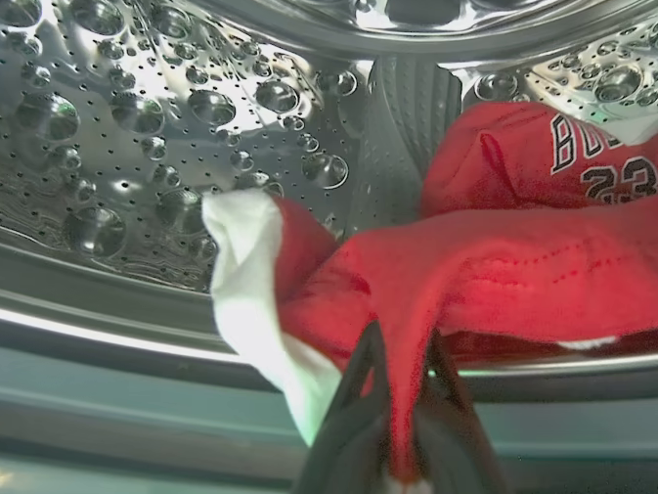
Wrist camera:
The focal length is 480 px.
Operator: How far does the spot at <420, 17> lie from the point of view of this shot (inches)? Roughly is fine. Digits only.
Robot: 12
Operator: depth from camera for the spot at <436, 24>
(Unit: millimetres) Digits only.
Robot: 298
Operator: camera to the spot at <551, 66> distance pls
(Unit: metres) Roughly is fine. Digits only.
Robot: 0.28
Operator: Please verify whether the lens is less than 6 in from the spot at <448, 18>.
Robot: no
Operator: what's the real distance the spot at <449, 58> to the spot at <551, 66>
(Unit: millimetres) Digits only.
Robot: 63
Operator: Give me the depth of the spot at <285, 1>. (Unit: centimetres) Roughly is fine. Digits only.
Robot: 31
